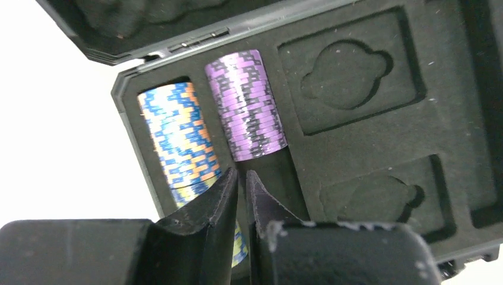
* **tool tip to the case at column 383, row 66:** 14.1 cm
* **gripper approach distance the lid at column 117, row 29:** 8.7 cm
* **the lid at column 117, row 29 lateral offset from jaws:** Left: 8.6 cm
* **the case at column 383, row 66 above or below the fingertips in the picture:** Above
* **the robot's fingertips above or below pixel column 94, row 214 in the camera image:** Above
